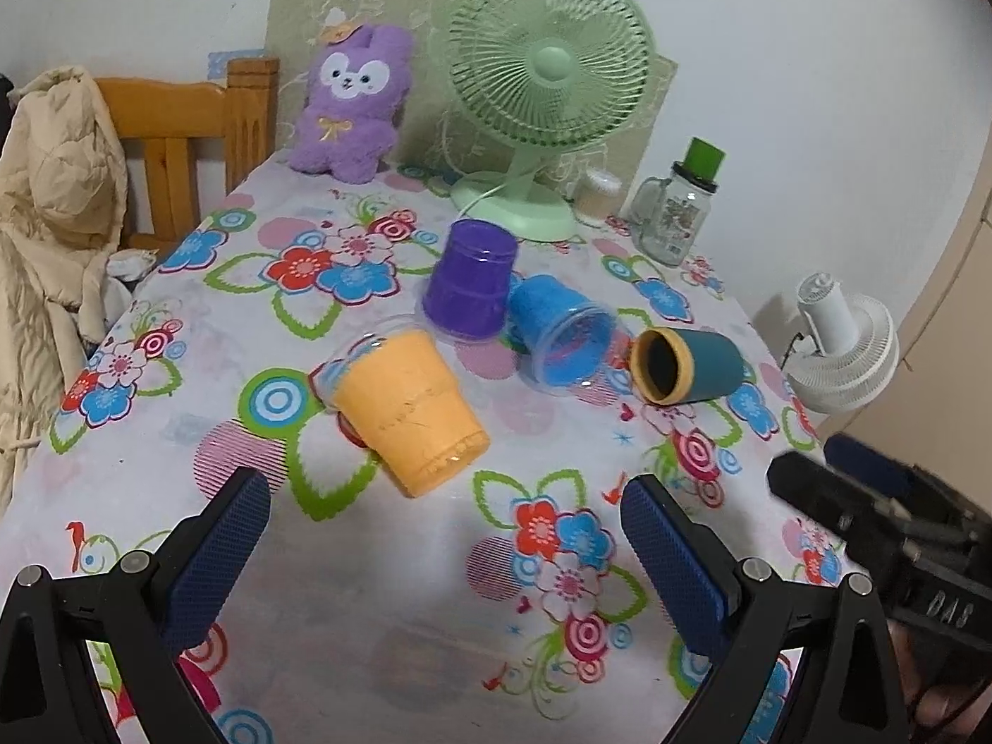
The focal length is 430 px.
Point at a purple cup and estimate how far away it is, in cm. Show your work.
Pixel: (469, 283)
Endpoints: (453, 337), (496, 225)
Size in the image = √((496 − 453)² + (337 − 225)²) = 120 px
Actual size ≈ 9.3 cm
Distance from the camera = focal length × actual size ÷ size in the image = 430 × 9.3 ÷ 120 = 33.3 cm
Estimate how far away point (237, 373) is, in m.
0.273
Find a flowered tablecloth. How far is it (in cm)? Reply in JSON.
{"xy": [325, 561], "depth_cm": 19.9}
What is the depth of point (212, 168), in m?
0.599
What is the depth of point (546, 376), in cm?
33.2
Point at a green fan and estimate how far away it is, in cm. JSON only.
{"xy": [547, 89], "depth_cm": 35.4}
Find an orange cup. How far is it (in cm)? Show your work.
Pixel: (407, 411)
Endpoints: (366, 447), (457, 379)
Size in the image = √((457 − 366)² + (447 − 379)²) = 114 px
Actual size ≈ 6.1 cm
Distance from the camera = focal length × actual size ÷ size in the image = 430 × 6.1 ÷ 114 = 23.0 cm
